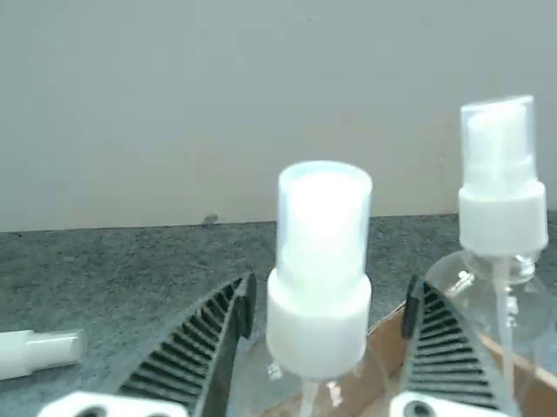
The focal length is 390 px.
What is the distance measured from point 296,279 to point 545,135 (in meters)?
0.323

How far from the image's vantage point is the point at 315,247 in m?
0.074

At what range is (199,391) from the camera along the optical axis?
0.079 meters

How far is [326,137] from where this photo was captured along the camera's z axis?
30.2 centimetres

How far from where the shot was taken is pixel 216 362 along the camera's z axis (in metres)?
0.087

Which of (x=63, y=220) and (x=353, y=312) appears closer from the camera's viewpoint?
(x=353, y=312)

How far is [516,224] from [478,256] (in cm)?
1.4

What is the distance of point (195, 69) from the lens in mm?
270

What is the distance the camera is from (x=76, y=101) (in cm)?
27.2

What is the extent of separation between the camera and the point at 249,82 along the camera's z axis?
0.909ft

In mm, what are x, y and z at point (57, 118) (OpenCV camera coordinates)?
(-162, -64, 277)

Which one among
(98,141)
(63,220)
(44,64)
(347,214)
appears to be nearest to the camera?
(347,214)

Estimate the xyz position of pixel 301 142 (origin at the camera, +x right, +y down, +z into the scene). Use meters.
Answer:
(0.010, -0.052, 0.302)

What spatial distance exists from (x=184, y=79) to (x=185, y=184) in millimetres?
81

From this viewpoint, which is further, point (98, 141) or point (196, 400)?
point (98, 141)

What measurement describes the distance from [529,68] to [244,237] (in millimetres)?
249

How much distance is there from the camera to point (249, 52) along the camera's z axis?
0.267m

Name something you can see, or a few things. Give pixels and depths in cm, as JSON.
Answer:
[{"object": "capped bottle", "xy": [320, 221], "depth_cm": 7.2}]
